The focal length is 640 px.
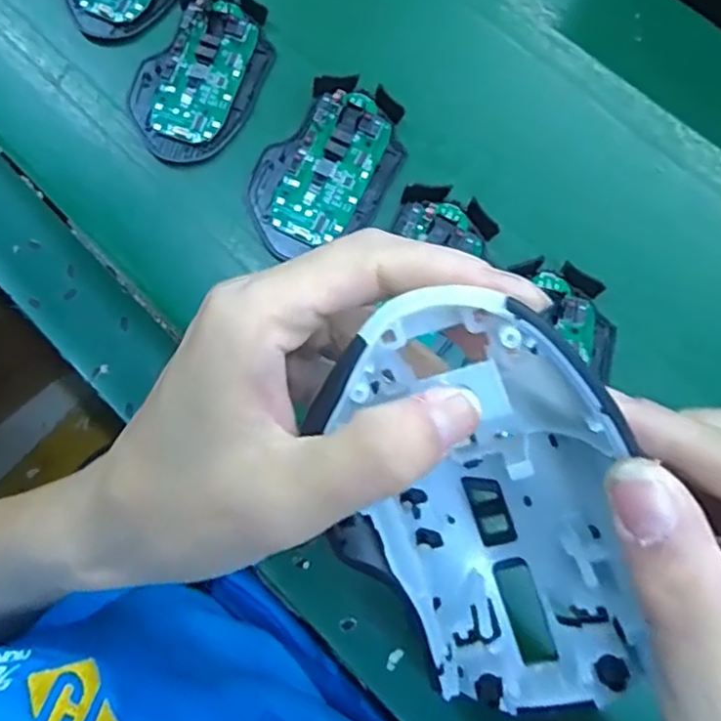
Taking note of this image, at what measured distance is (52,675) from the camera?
0.718 ft

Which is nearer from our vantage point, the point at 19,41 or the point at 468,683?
the point at 468,683

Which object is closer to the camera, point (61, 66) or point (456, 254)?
point (456, 254)

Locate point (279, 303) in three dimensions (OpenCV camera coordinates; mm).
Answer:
(-21, -15, 155)

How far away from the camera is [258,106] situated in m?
0.366

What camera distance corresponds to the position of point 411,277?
159 millimetres

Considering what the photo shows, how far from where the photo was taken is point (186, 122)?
1.161ft

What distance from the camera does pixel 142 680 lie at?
0.777ft

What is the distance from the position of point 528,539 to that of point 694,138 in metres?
0.305

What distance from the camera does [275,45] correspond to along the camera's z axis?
0.371 meters

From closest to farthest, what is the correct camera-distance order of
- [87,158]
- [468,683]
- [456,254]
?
[456,254], [468,683], [87,158]

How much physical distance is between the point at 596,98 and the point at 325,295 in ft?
1.058

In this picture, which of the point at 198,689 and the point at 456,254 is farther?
the point at 198,689

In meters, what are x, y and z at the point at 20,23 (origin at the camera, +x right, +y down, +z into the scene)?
(-0.222, -0.220, 0.358)

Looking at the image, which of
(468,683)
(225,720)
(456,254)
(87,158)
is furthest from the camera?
(87,158)

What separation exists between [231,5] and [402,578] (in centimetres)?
33.8

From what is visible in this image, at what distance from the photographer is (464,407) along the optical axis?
158 mm

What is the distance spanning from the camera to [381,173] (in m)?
0.369

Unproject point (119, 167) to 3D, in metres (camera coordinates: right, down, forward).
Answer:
(-0.147, -0.118, 0.356)

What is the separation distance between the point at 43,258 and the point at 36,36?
0.151 meters

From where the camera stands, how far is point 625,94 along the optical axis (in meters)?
0.390

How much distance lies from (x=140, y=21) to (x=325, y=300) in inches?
12.33

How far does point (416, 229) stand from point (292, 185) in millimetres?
76
